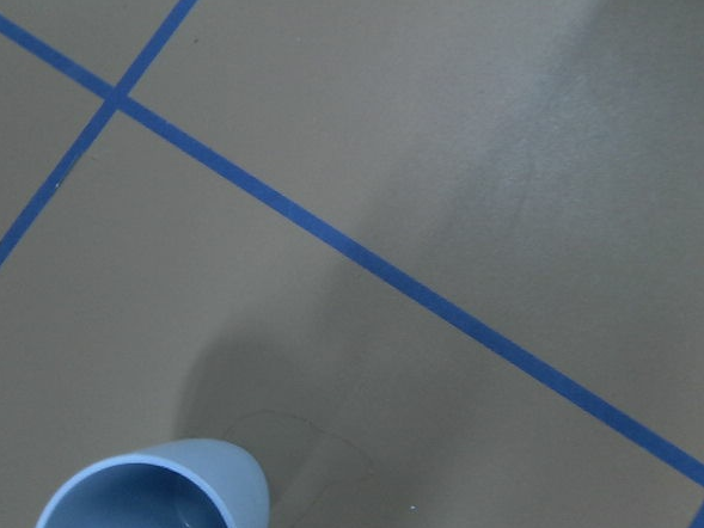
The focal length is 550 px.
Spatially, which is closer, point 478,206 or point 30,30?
point 478,206

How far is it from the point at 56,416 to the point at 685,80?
0.40 meters

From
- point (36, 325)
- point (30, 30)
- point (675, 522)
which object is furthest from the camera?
point (30, 30)

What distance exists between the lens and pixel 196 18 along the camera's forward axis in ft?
1.08

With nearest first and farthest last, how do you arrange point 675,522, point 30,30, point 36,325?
point 675,522 → point 36,325 → point 30,30

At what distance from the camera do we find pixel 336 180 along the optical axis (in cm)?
31.1

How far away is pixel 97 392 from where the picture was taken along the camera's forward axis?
30.4 centimetres

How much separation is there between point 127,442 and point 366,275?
16.0cm

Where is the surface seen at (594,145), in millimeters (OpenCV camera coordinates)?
(133, -65, 305)

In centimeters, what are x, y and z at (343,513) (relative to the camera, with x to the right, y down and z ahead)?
(-0.4, 13.0, 28.9)

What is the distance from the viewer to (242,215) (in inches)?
12.28

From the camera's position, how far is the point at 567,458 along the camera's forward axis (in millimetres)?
285

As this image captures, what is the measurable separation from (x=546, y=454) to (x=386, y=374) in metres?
0.09

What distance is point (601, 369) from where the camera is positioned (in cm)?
29.0

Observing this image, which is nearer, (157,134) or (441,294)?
(441,294)

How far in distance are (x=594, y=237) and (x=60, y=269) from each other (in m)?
0.30

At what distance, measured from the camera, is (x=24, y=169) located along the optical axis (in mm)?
323

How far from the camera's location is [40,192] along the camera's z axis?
32.0 cm

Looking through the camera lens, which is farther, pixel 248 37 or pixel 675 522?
pixel 248 37

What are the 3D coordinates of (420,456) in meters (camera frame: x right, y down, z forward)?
(0.036, 0.101, 0.290)

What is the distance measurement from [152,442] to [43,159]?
0.18 metres

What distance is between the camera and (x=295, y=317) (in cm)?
30.3

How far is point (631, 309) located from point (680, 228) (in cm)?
5.2
